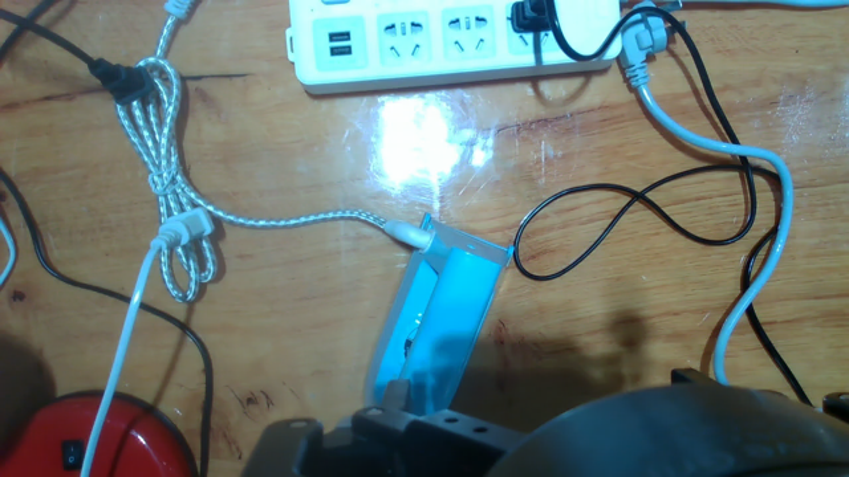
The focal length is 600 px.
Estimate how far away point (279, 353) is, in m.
0.429
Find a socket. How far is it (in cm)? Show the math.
Pixel: (402, 27)
Edge pixels: (379, 40), (430, 37)
Size in the image = sqrt((430 - 379)**2 + (40 - 37)**2) = 51 px
Physical size ~ 3.4 cm
Depth = focal length * physical size / size in the image = 600 * 3.4 / 51 = 40.0 cm
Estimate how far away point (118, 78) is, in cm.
38.3
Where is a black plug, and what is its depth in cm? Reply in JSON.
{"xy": [128, 81], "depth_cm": 38.9}
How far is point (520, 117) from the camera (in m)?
0.423
